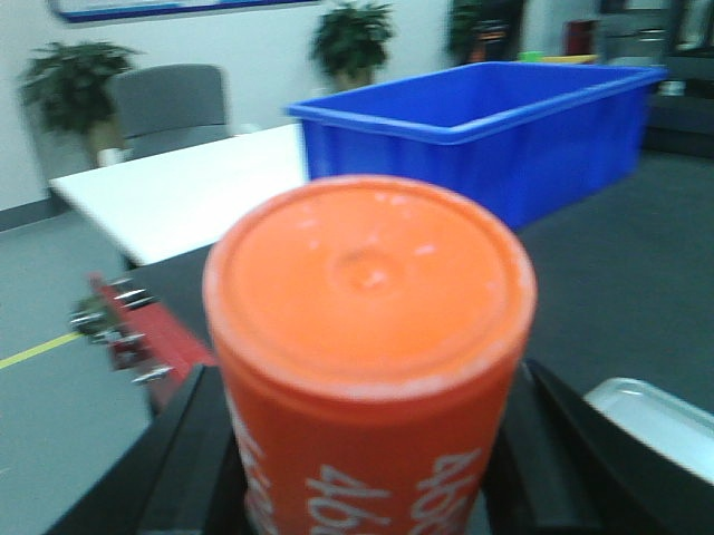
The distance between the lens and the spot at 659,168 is thirty-eight inches.
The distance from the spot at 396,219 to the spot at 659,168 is forty-one inches.
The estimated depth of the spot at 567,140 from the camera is thirty inches.
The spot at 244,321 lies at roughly three inches from the camera.
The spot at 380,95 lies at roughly thirty-seven inches from the camera.
